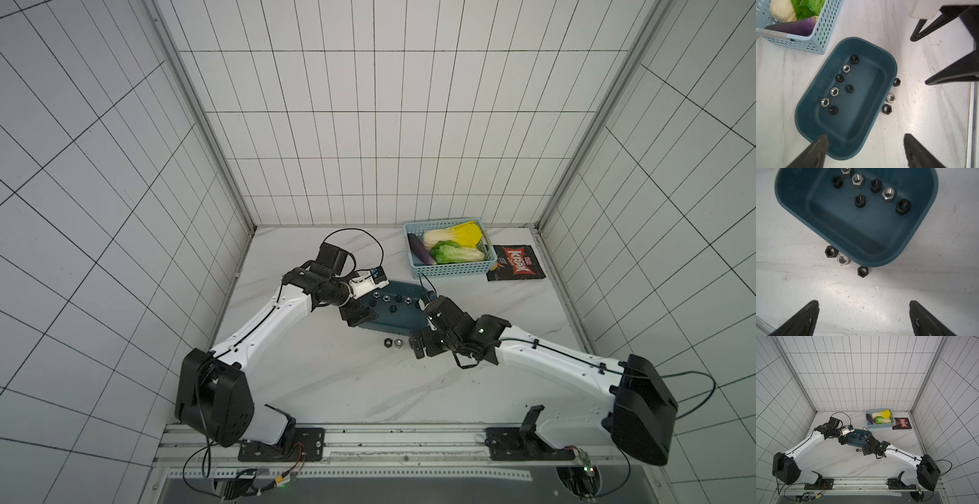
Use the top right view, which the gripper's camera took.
Prompt: Self-check: in my camera frame, up or down to aim at the light blue perforated basket @ (782, 37)?
Response: up

Prompt: What side-to-side motion aligns the claw with the light blue perforated basket @ (782, 37) in meters? Round it.
Response: 0.19 meters left

Prompt: How far are the gripper fingertips from the dark teal storage box @ (854, 124) in meters? Round it.
Response: 0.16 meters

Prompt: Along the tool's pointing axis, how far past the tip is the light blue perforated basket @ (782, 37) in meters? Round it.
Response: 0.19 meters

